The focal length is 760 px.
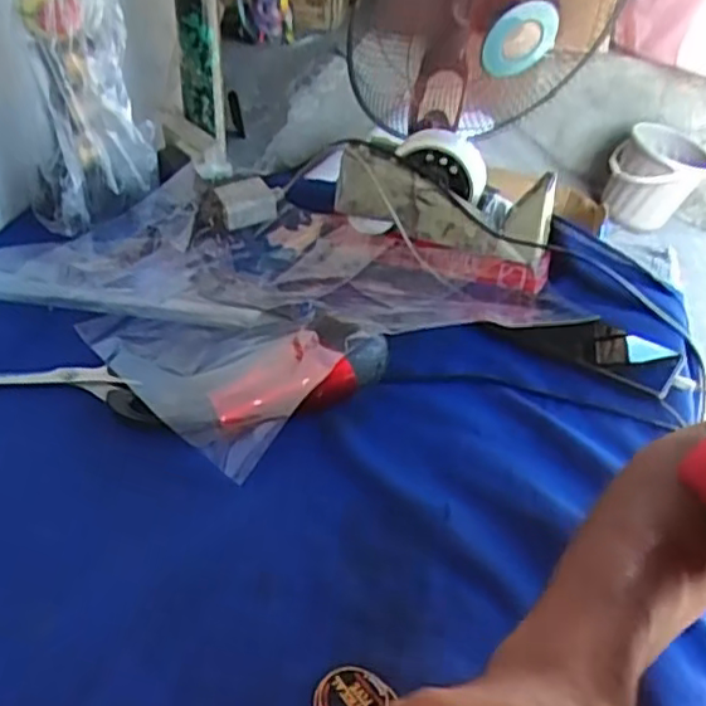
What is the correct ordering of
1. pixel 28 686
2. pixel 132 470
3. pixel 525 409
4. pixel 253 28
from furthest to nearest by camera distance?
1. pixel 253 28
2. pixel 525 409
3. pixel 132 470
4. pixel 28 686

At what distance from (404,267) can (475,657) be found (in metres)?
0.385

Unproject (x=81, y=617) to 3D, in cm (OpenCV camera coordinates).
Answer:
(-16.7, 16.3, 44.7)

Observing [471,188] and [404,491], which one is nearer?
[404,491]

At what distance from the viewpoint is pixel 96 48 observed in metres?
0.676

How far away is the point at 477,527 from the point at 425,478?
0.055 metres

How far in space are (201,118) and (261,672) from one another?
0.628 metres

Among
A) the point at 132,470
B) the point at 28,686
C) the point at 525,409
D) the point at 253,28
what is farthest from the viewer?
the point at 253,28

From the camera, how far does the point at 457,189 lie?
712 mm

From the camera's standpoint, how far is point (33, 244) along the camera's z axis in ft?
2.372

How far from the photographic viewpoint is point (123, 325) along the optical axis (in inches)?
24.90

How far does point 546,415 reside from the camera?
0.612 metres

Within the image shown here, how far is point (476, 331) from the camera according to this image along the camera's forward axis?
2.080ft

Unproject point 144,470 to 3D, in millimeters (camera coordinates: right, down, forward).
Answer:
(-150, 84, 533)

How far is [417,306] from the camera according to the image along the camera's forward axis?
65.1 centimetres

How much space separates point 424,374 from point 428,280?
12.2 cm

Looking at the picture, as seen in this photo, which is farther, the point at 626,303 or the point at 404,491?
the point at 626,303

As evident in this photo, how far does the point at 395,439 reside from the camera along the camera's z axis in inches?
23.02

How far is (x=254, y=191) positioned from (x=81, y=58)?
0.195m

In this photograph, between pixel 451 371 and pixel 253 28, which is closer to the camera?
pixel 451 371

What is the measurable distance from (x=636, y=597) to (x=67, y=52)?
61.2 centimetres

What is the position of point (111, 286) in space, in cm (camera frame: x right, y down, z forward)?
(-21.6, -5.9, 67.4)

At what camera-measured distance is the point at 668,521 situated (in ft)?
1.171
